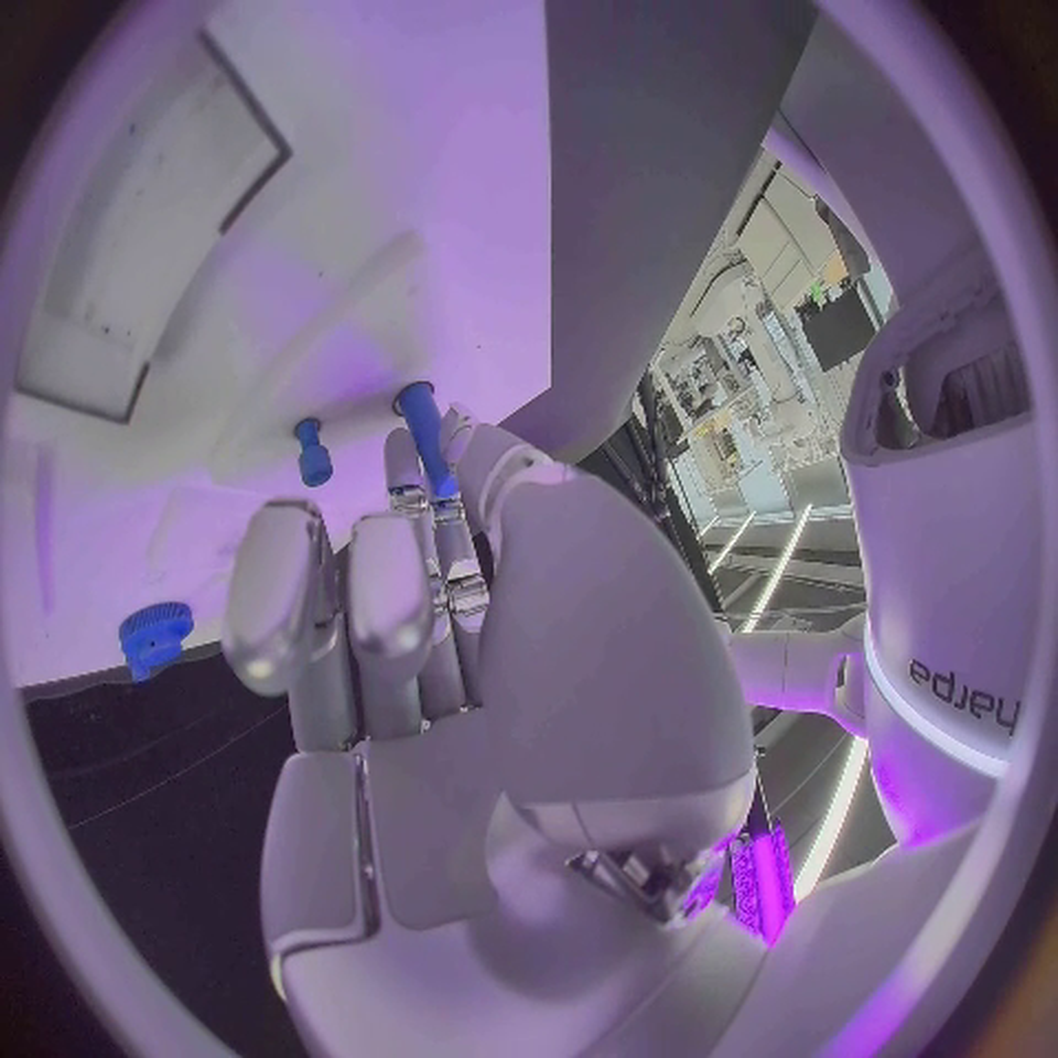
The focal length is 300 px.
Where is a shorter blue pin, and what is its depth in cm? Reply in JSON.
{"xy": [314, 452], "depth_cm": 9.9}
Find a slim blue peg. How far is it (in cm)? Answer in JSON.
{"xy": [426, 437], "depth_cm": 12.8}
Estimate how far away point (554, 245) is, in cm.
11.1
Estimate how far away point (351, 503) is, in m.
0.190
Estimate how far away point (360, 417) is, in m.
0.125
